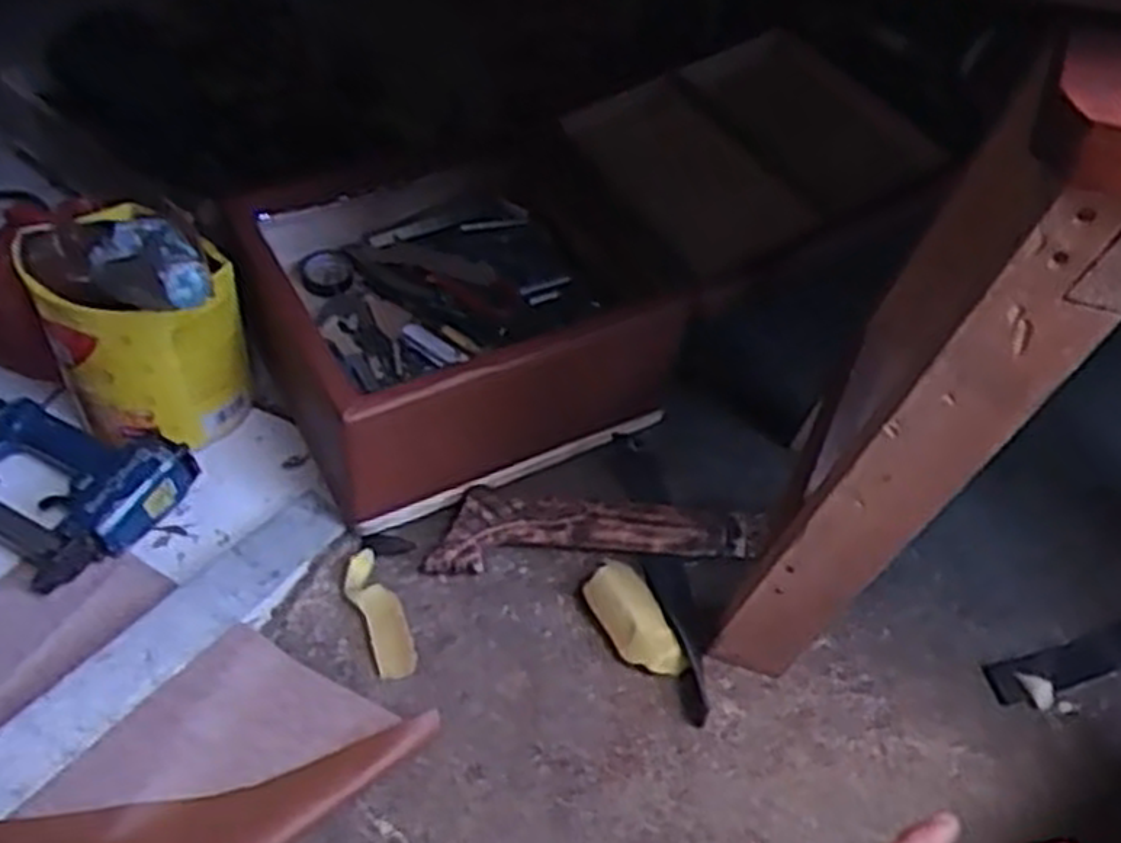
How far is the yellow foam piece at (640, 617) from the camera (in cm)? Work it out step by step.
Edge pixels: (605, 562), (676, 675)
Physical span ≈ 9.8 cm
Apparent span = √((676 − 605)² + (675 − 562)²) = 133 px
Focal length ≈ 1070 px
Depth = focal length × physical span / apparent span = 1070 × 9.8 / 133 = 78.8 cm
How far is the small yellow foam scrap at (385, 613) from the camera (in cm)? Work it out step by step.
Edge pixels: (353, 554), (406, 677)
Physical span ≈ 9.9 cm
Apparent span = √((406 − 353)² + (677 − 554)²) = 134 px
Depth = focal length × physical span / apparent span = 1070 × 9.9 / 134 = 79.1 cm
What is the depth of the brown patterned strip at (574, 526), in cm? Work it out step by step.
Edge pixels: (427, 553), (765, 532)
Physical span ≈ 26.5 cm
Apparent span = √((765 − 427)² + (553 − 532)²) = 339 px
Depth = focal length × physical span / apparent span = 1070 × 26.5 / 339 = 83.6 cm
